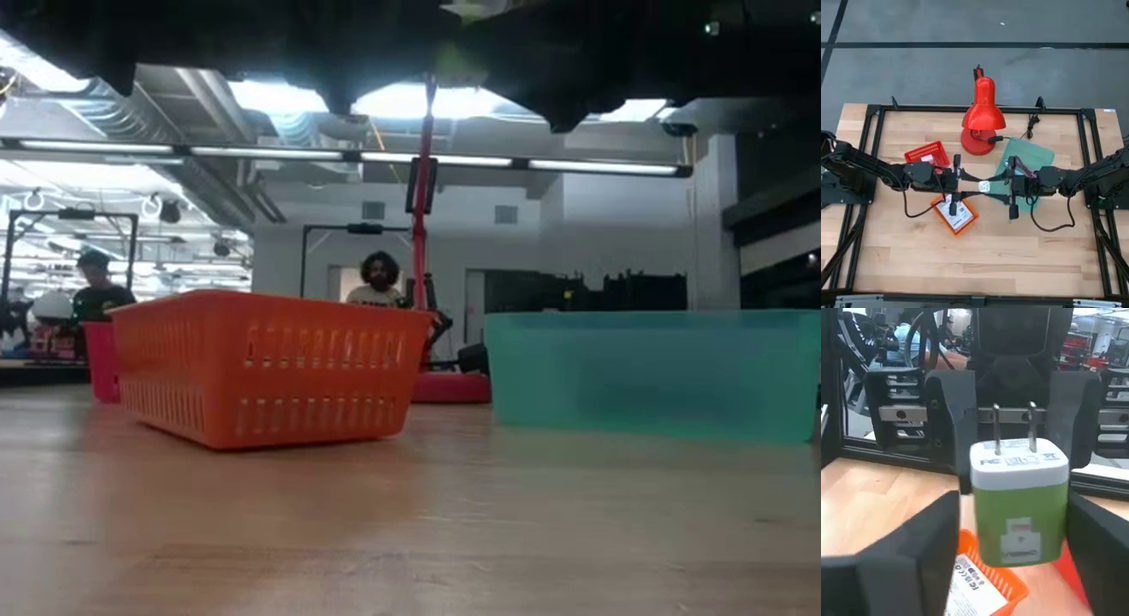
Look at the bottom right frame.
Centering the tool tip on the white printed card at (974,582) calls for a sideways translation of 2.9 cm left.
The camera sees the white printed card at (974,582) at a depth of 29.8 cm.
